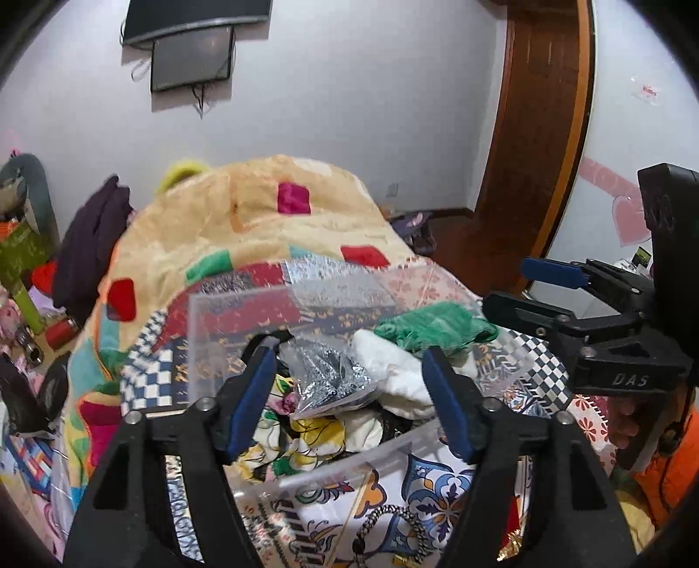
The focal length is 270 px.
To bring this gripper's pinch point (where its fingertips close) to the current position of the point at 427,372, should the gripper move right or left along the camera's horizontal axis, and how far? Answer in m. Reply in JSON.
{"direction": "right", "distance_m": 0.033}

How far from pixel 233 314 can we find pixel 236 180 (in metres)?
0.47

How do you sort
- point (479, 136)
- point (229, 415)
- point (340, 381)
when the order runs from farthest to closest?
1. point (479, 136)
2. point (340, 381)
3. point (229, 415)

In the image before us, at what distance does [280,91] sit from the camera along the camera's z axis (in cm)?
108.1

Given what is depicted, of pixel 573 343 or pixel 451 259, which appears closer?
pixel 573 343

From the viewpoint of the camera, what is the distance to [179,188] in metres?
0.56

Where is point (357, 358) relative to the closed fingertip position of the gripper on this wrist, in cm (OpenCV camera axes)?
(0.6, 2.1, 6.1)

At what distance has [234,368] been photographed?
233 millimetres

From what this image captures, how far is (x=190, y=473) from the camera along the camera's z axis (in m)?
0.04

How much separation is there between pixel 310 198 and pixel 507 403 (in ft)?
2.00

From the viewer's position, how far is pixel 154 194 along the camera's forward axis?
3.588 feet

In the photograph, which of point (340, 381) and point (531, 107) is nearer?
point (340, 381)

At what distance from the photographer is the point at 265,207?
59.2 cm

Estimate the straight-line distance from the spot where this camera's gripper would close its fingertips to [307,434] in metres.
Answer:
0.08

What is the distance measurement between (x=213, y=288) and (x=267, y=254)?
128mm

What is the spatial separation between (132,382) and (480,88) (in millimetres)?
2403

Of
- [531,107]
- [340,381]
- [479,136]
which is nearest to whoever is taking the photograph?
[340,381]

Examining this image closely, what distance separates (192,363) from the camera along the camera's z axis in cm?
14.6

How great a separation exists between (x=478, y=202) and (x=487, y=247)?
0.52 m

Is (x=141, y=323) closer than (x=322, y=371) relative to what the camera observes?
No

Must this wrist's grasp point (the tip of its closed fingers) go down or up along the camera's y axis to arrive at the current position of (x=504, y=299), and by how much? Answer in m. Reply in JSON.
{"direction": "up", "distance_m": 0.025}

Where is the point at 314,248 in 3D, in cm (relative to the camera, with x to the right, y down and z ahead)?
(-7.0, -6.7, 53.1)

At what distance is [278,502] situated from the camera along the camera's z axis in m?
0.14

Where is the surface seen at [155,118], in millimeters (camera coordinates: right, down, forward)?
(-947, -797, 861)

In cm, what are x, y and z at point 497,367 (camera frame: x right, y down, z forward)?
(17.4, 10.0, 27.1)

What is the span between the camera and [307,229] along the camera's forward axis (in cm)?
57.1

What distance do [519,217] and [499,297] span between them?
2061 mm
